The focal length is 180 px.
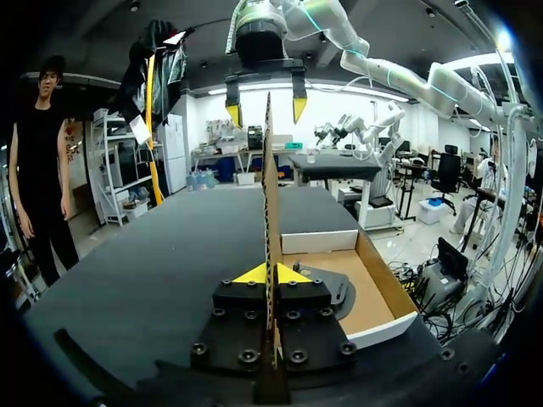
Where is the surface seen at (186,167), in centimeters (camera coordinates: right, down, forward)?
(-228.3, -84.0, 428.7)

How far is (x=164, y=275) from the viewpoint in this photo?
24.4 cm

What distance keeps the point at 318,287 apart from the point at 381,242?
185.3cm

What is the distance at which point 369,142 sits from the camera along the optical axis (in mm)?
1306

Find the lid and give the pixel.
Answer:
(270, 187)

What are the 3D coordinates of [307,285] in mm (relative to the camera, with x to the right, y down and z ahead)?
(18, 44, 83)

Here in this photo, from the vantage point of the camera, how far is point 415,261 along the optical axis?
1.158m

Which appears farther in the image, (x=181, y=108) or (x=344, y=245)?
(x=181, y=108)

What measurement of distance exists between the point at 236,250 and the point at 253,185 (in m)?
3.839

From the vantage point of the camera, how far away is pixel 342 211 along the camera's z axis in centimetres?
47.4

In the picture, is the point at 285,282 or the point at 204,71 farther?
the point at 204,71

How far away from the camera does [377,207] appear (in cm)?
161.6

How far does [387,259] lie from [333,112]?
13.928 ft

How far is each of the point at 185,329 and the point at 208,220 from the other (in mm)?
336

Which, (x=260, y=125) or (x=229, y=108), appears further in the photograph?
(x=260, y=125)

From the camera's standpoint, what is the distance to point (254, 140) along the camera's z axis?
4282 millimetres

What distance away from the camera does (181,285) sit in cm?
22.8

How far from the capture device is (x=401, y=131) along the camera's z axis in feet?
14.616
